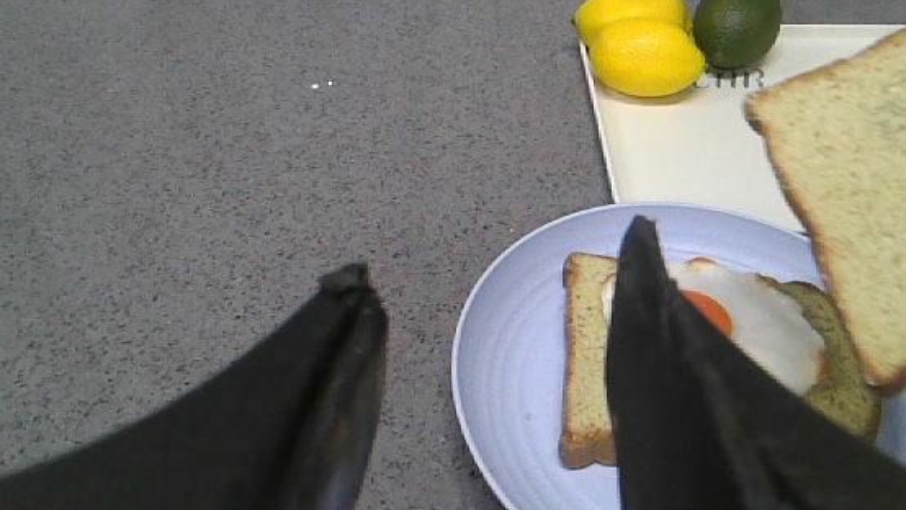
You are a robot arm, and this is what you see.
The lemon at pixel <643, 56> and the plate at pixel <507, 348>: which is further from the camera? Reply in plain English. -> Of the lemon at pixel <643, 56> and the plate at pixel <507, 348>, the one with the larger depth is the lemon.
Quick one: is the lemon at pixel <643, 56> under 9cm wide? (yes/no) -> yes
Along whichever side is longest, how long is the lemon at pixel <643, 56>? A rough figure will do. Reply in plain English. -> In real life, the lemon at pixel <643, 56> is about 8cm long.
